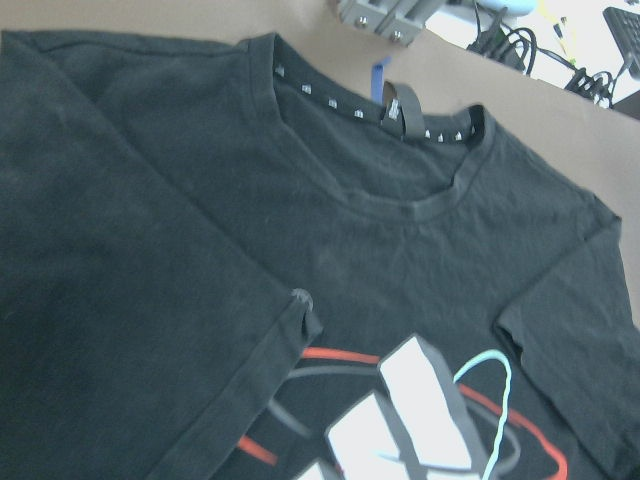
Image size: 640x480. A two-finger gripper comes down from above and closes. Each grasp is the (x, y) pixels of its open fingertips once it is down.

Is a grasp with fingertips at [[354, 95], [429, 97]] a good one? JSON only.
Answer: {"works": true}

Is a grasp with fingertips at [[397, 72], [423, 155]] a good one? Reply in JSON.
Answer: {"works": true}

